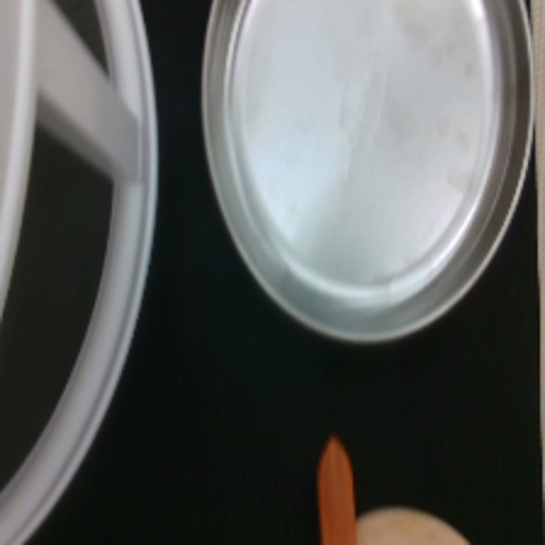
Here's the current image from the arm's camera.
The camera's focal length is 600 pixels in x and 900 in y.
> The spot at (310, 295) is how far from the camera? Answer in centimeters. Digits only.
30.7
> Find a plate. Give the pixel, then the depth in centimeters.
(373, 164), 31.2 centimetres
